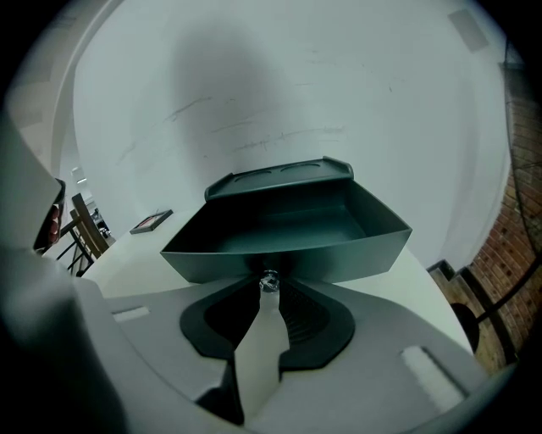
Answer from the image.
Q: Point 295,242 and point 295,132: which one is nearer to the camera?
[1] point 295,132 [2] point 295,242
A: 2
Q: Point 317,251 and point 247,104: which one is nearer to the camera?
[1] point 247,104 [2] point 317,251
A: 2
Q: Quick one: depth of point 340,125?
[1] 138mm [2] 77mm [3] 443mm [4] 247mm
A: 4
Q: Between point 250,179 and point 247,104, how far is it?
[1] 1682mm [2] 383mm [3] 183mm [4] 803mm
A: 3
